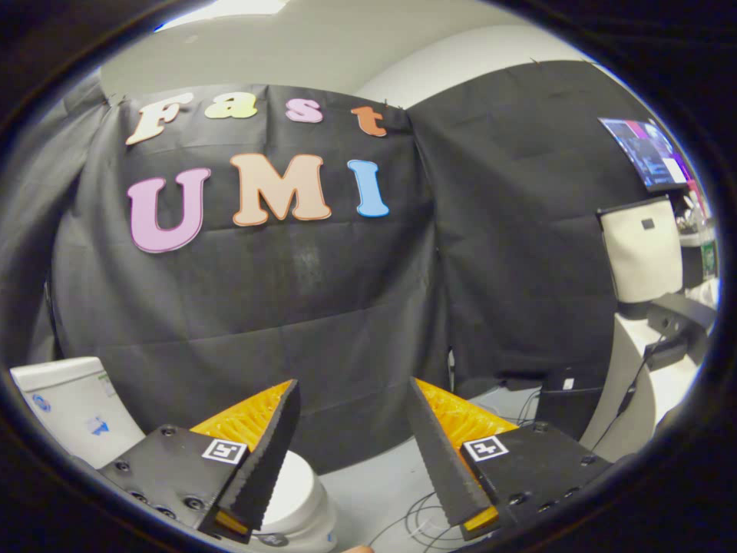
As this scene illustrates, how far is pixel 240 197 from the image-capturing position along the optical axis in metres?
0.68

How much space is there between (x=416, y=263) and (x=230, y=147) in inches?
35.13

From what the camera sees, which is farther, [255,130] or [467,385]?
[467,385]

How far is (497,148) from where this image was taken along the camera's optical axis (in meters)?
0.88

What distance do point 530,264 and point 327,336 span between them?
0.83 metres

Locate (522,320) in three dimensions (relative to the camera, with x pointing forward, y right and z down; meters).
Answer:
(0.890, 0.642, 0.201)

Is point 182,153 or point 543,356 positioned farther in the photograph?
point 543,356

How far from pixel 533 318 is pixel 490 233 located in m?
0.44

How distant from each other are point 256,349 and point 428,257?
2.569 feet

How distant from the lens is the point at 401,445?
2.375 feet

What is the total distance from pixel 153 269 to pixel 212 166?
425 millimetres

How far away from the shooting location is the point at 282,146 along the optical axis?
76.7cm

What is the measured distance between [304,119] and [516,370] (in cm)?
153.7

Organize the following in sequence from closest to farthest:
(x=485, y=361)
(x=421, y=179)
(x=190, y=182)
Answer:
(x=190, y=182) → (x=485, y=361) → (x=421, y=179)

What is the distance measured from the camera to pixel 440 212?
1.14 metres

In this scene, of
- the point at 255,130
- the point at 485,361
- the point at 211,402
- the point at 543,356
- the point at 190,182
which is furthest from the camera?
the point at 485,361

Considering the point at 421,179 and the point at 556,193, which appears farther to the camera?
the point at 421,179

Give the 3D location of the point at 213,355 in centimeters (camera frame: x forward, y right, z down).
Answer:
(58.1, -44.0, 25.5)

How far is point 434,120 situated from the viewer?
3.553 feet

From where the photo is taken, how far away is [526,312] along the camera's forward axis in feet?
2.88

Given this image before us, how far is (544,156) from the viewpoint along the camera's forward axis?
2.389 feet

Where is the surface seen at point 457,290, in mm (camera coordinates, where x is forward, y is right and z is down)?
(1109, 410, 72)

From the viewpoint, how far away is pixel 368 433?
723 mm
